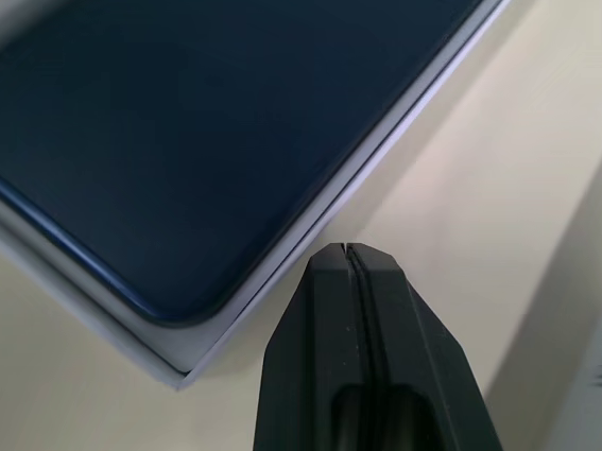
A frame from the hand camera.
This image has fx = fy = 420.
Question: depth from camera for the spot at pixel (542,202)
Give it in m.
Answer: Roughly 0.131 m.

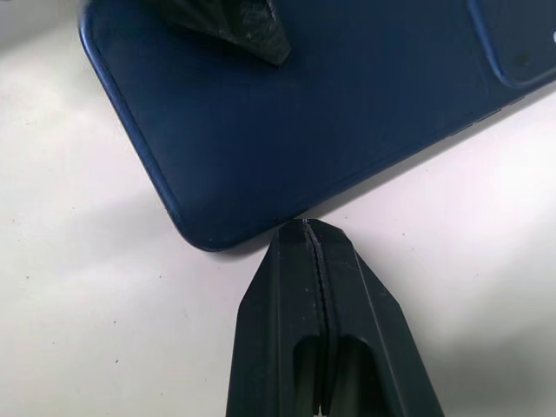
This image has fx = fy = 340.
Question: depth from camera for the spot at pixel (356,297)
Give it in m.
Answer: Roughly 0.064 m.

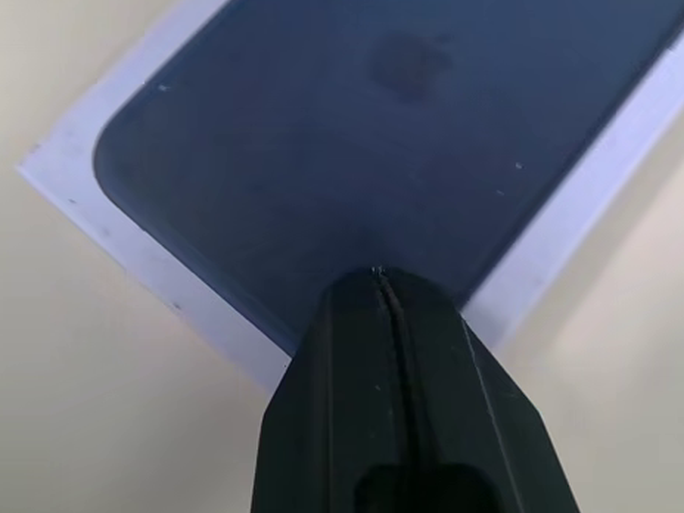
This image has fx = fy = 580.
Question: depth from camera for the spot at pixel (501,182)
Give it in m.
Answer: Roughly 0.107 m.

